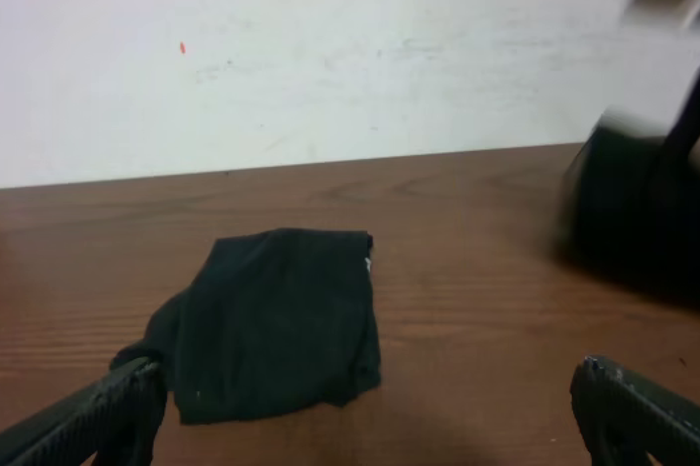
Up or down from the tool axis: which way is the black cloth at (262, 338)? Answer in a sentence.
Move the gripper down.
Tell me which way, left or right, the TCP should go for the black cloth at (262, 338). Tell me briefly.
Left, judging by the image.
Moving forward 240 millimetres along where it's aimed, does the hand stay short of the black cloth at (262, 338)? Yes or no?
No.
